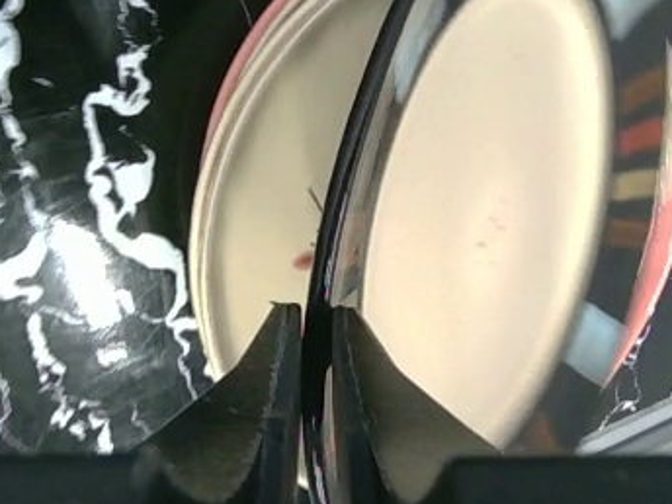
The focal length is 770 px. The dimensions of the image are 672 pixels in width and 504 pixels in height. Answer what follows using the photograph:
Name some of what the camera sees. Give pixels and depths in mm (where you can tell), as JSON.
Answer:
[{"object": "pink plate", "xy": [256, 178], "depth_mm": 225}, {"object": "striped plate", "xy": [510, 178]}]

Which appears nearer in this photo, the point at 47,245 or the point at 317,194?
the point at 317,194

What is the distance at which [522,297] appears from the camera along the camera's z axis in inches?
9.78

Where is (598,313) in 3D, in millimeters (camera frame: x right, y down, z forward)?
(91, 21, 267)

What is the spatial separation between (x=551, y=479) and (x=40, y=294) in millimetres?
253

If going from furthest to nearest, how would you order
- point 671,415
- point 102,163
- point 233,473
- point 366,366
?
point 671,415 → point 102,163 → point 366,366 → point 233,473

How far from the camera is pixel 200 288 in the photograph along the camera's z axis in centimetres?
23.1

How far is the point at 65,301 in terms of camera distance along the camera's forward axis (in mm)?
266

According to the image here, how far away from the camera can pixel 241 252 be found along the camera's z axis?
230 mm

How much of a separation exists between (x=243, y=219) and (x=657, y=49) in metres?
0.15

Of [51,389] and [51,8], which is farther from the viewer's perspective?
[51,389]

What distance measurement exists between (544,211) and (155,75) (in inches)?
5.35

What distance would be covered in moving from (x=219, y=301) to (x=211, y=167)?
41 mm

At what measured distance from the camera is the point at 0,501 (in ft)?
0.11

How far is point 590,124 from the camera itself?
0.840 feet

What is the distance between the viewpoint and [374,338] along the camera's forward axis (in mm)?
123

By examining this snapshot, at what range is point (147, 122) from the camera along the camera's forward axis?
10.06 inches

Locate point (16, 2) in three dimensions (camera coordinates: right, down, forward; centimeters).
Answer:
(-9.7, -7.5, 22.6)
